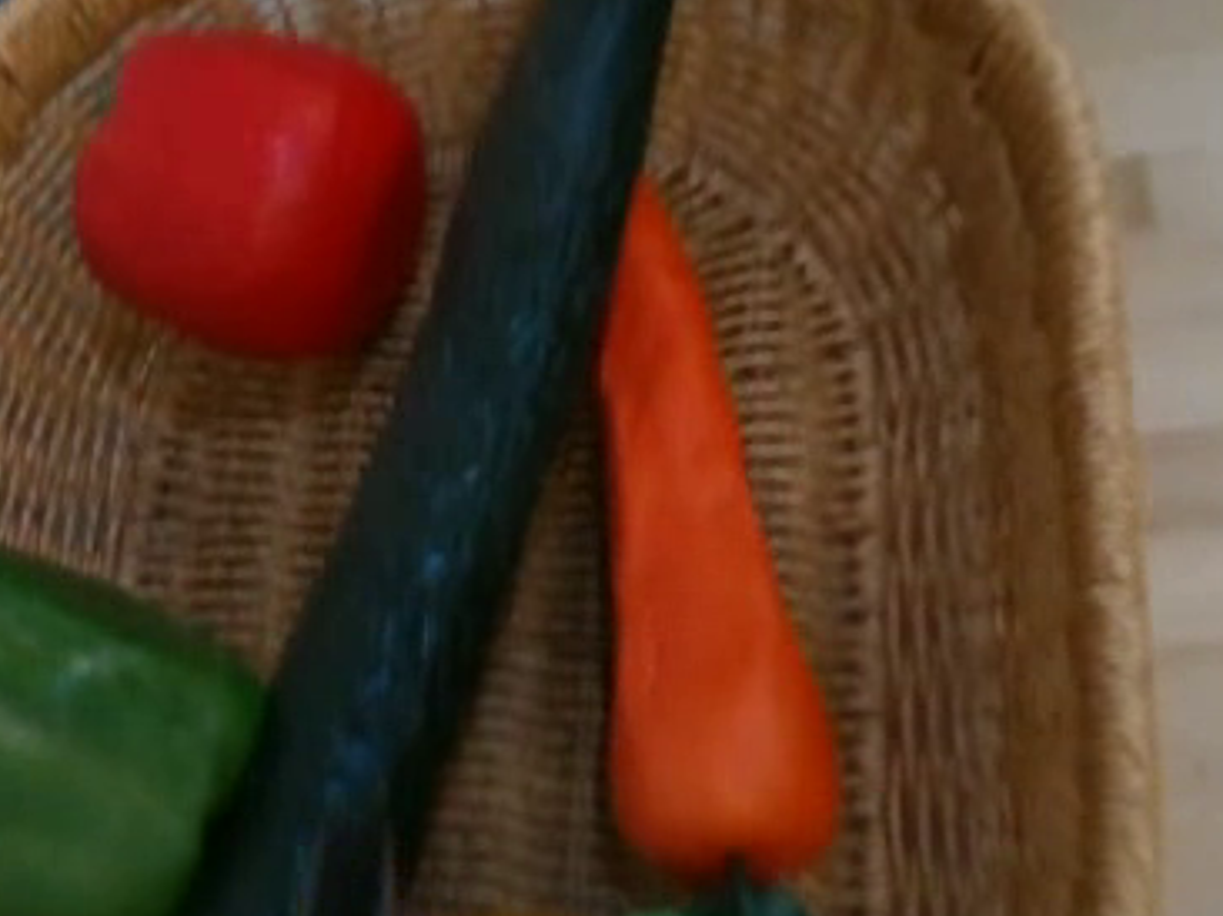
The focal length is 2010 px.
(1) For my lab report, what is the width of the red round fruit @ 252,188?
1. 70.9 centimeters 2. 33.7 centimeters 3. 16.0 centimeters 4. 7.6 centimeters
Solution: 4
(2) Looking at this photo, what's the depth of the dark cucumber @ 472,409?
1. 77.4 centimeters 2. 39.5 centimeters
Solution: 2
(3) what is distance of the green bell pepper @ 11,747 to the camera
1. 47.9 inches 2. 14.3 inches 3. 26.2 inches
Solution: 2
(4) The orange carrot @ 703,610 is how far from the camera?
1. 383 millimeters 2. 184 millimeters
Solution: 1
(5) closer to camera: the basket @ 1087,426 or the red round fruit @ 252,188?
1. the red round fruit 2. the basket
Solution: 2
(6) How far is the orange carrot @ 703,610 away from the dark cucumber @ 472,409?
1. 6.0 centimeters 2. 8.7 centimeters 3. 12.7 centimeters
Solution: 1
